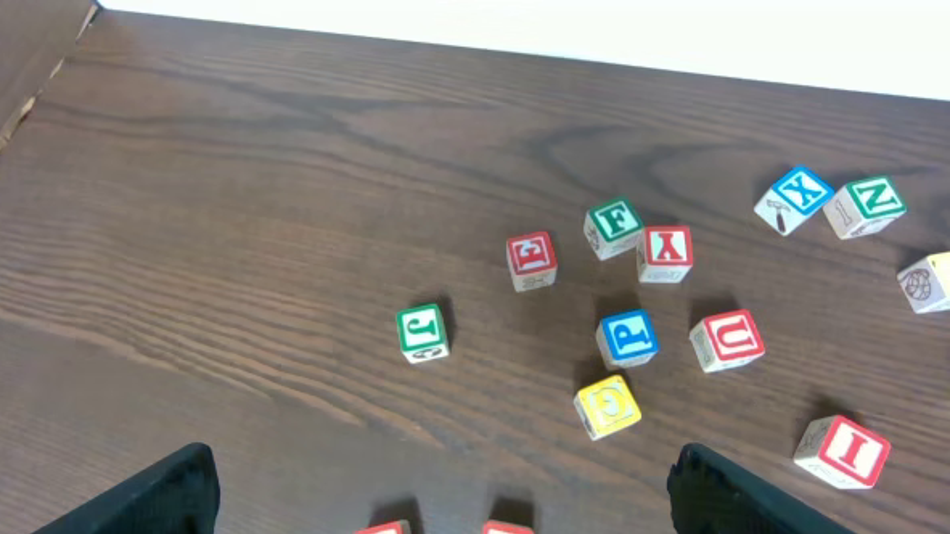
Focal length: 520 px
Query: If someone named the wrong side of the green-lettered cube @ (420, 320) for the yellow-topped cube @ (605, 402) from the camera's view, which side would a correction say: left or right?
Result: right
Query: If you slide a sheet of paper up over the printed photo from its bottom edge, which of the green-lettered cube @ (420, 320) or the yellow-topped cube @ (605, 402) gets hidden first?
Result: the yellow-topped cube
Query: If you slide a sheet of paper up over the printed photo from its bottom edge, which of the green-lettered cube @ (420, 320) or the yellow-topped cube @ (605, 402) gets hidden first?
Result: the yellow-topped cube
